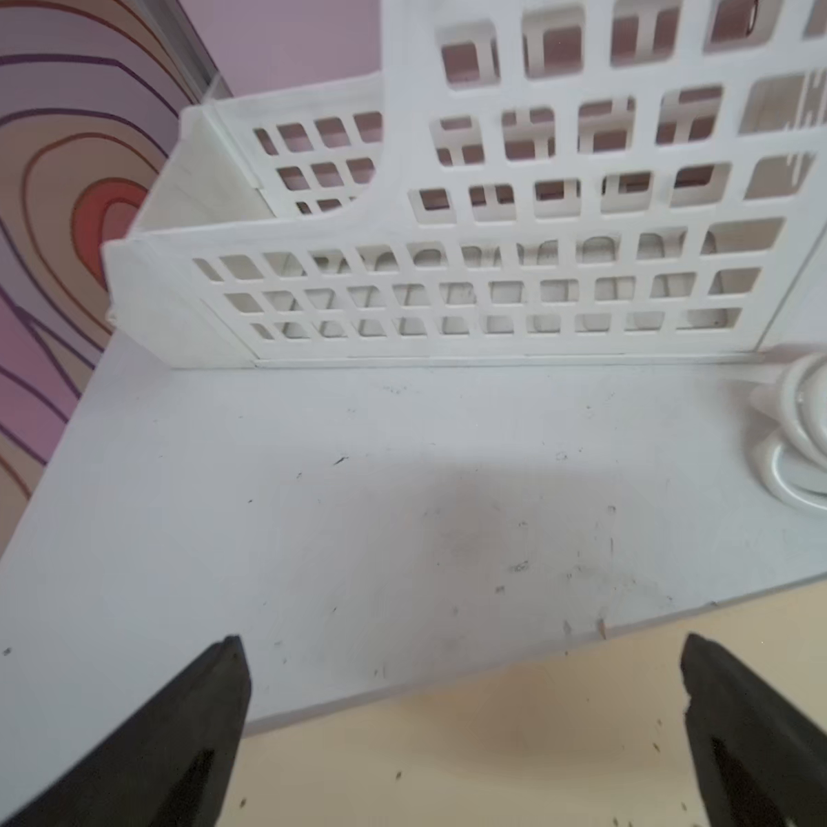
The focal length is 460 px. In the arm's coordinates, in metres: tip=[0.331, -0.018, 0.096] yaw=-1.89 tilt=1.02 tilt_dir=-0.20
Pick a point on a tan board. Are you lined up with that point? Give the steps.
Tan board: pixel (582, 716)
Going straight down, the gripper lands at: (505, 682)
Error right in the image ≈ 0.026 m
Error up in the image ≈ -0.011 m
Image right, in the arm's axes = (cos(yaw), sin(yaw)) = (cos(-1.89), sin(-1.89)) = (-0.314, -0.949)
Image up, in the arm's axes = (-sin(yaw), cos(yaw)) = (0.949, -0.314)
Move = error right × image right + error up × image up = 0.026 × (-0.314, -0.949) + (-0.011) × (0.949, -0.314) = (-0.019, -0.021) m
Target = tip + move = (0.331, -0.018) + (-0.019, -0.021) = (0.312, -0.039) m
Distance to move = √((-0.019)² + (-0.021)²) = 0.028 m
Lined up (within 0.02 m)? 0.028 ≥ 0.02, so no
